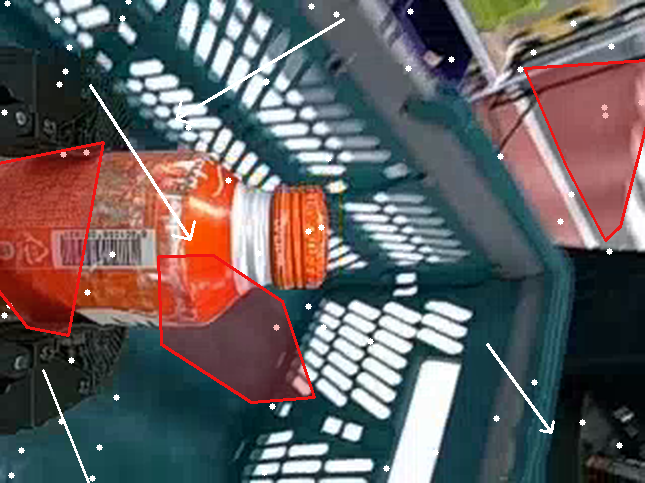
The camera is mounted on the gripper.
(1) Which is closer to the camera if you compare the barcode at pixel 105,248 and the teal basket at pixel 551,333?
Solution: The barcode sits closer.
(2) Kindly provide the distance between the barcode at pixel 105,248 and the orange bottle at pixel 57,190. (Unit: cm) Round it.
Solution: Straight line: 3 cm.
